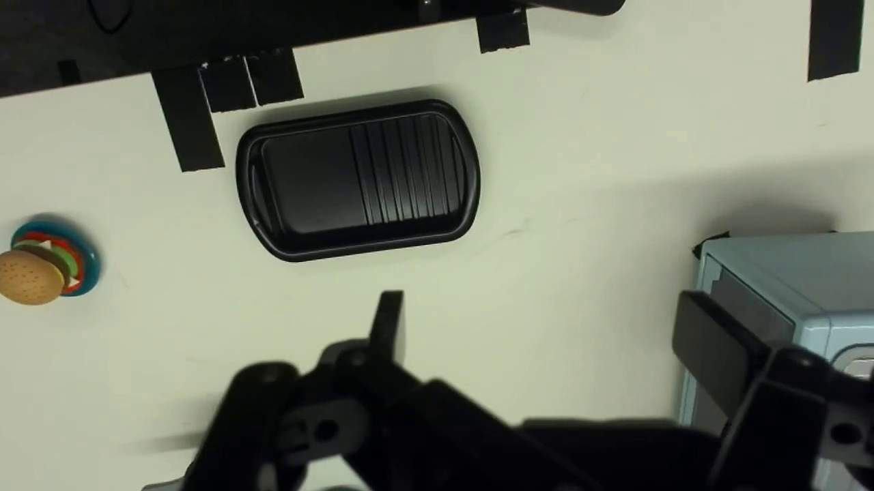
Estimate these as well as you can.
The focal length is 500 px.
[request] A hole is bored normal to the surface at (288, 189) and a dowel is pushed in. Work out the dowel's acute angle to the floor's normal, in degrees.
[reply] Approximately 0 deg.
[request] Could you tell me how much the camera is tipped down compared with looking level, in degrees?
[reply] Approximately 68 deg.
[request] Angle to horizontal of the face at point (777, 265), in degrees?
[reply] Approximately 89 deg.
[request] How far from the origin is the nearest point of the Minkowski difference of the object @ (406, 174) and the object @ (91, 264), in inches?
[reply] Approximately 7.9 inches.
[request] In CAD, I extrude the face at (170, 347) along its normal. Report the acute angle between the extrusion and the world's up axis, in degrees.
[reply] Approximately 0 deg.
